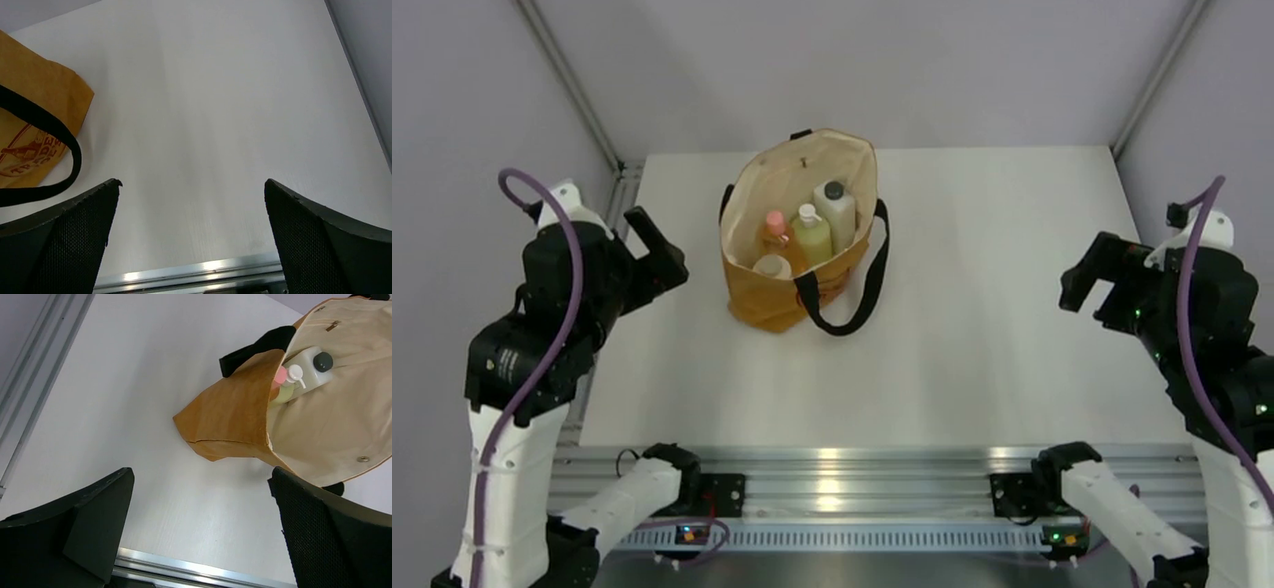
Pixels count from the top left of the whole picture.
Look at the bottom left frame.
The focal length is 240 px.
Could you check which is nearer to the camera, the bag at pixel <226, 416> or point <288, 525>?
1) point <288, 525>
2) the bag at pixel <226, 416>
1

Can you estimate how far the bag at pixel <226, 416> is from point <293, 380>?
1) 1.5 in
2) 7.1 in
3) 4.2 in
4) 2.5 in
2

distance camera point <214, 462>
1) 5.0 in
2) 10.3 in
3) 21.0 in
3

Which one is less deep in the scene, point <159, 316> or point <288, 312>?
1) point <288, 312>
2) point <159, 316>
2

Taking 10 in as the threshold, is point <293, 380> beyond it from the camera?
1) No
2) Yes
2

